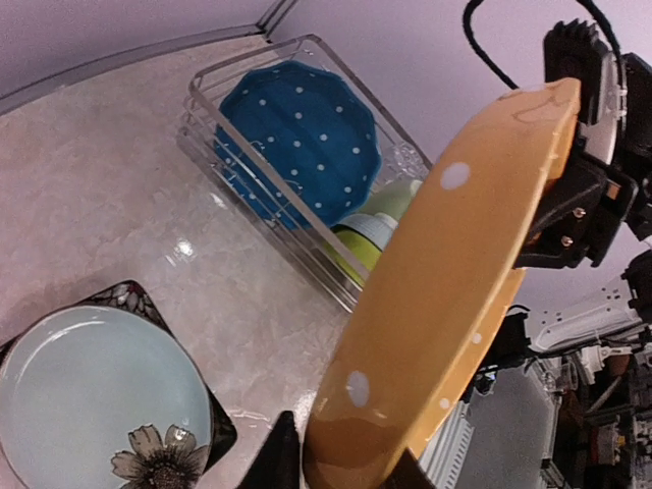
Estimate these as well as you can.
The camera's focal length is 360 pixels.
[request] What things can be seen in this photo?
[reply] A dish rack holding a few dishes, a polka-dot dish held by a gripper, a plate with a flower on a dark patterned mat, a pale countertop, and some robot parts and cables.
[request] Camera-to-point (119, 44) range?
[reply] 40.6 centimeters
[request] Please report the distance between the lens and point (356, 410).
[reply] 6.7 centimeters
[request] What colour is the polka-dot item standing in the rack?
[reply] Blue with white dots
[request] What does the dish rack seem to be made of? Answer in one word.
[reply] Plastic
